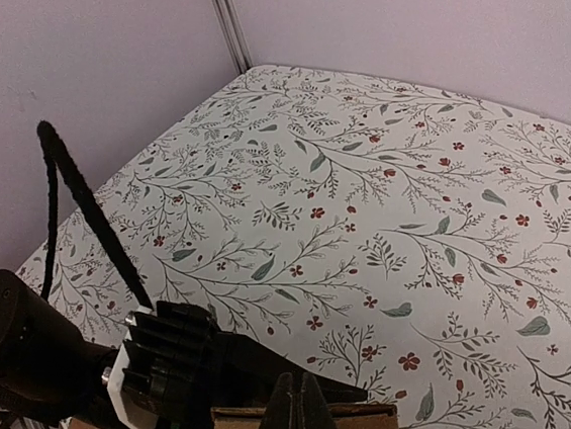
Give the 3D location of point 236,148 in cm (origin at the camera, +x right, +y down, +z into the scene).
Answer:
(-7.6, -10.3, 52.7)

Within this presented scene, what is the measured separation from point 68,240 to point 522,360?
61.6 centimetres

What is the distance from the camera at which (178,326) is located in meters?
0.103

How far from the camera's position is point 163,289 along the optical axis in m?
0.374

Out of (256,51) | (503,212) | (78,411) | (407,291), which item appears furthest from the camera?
(256,51)

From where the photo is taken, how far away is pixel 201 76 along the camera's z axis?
2.344 ft

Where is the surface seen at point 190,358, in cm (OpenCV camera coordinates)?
(-3.0, 4.5, 9.8)

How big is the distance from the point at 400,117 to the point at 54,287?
57.3 centimetres

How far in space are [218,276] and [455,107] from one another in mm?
419

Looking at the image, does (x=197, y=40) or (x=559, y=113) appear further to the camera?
(x=197, y=40)

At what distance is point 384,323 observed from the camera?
11.34 inches

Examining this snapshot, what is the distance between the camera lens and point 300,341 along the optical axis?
29.7 cm

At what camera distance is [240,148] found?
52.5 centimetres

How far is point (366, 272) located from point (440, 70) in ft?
1.243

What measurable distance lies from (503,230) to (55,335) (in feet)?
1.282

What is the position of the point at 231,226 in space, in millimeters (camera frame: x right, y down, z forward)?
(-65, 14, 415)

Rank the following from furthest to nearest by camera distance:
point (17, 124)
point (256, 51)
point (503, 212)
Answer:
point (256, 51), point (17, 124), point (503, 212)

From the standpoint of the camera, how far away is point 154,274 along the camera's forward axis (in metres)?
0.394

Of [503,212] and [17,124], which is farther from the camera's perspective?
[17,124]

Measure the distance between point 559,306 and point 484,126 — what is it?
0.923 feet

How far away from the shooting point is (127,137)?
2.065 feet

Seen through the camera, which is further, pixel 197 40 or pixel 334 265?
pixel 197 40

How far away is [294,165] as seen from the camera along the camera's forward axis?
0.464m
